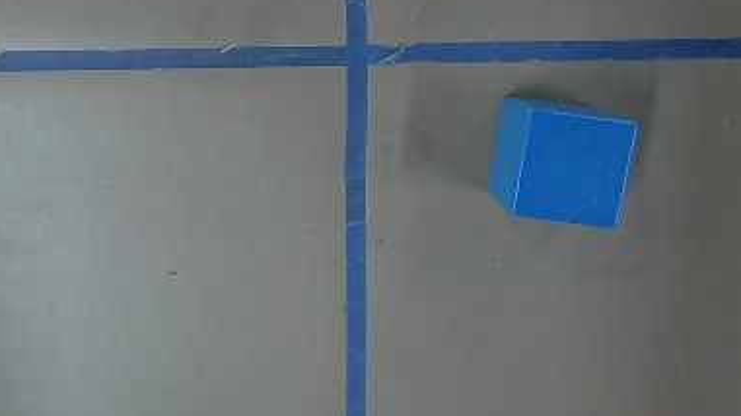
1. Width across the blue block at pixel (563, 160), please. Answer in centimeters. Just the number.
6.2
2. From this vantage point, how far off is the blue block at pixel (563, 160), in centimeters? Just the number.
39.5
